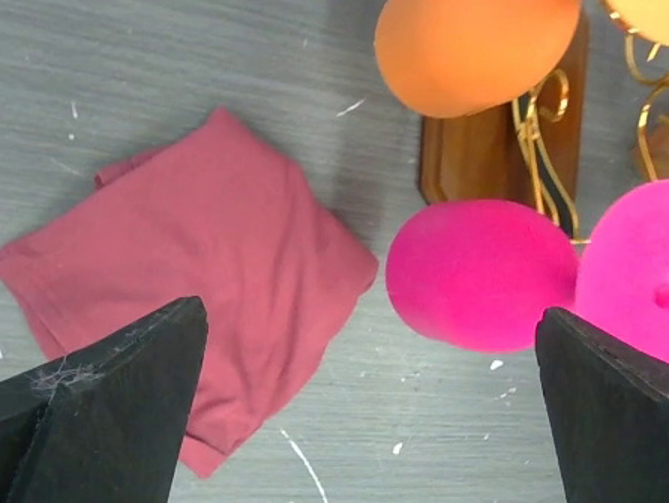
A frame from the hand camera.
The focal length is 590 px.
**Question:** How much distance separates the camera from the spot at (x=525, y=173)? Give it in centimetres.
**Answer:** 45.4 centimetres

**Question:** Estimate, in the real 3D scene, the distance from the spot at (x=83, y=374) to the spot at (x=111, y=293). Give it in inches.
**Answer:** 12.0 inches

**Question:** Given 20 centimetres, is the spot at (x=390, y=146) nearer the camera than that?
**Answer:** no

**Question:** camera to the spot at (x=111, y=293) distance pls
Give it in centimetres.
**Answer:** 38.4 centimetres

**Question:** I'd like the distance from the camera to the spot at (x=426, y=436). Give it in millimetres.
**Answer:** 476 millimetres

